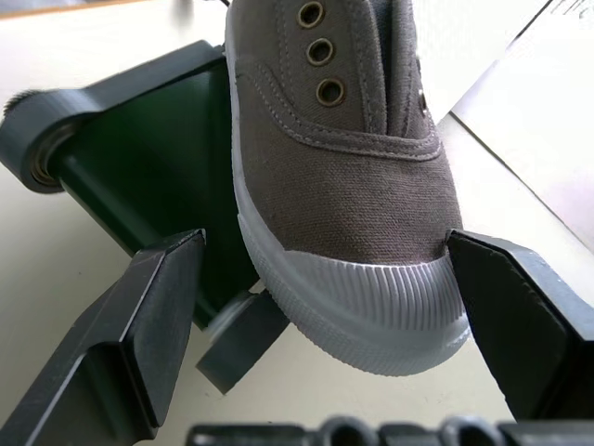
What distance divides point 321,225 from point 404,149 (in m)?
0.03

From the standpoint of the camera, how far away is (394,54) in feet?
0.32

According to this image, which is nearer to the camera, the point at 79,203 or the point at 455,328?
the point at 455,328

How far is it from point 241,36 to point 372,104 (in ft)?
0.15

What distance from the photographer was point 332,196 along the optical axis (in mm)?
95

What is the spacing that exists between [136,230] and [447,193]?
9.9 cm

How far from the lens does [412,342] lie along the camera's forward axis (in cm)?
9.4

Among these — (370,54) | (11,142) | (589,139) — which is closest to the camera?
(370,54)

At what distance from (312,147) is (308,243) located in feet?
0.09

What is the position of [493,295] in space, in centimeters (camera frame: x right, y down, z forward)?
(4.3, 1.5, 7.9)

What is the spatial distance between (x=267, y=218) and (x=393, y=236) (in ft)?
0.11

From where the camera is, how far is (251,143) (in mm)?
109

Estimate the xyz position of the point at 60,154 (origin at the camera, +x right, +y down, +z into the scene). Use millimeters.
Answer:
(-79, -23, 121)

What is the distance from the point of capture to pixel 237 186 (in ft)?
0.37

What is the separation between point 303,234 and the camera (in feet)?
0.32

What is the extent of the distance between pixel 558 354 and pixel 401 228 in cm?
4.5

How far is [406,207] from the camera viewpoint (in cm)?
10.0

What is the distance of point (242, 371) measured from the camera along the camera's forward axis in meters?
0.11

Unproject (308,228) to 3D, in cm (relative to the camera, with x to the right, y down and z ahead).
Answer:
(0.3, 0.1, 9.6)

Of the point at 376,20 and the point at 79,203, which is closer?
the point at 376,20

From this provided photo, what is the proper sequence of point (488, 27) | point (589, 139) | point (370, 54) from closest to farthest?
point (370, 54) < point (488, 27) < point (589, 139)

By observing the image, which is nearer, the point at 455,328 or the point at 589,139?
the point at 455,328

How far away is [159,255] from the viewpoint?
0.08 m
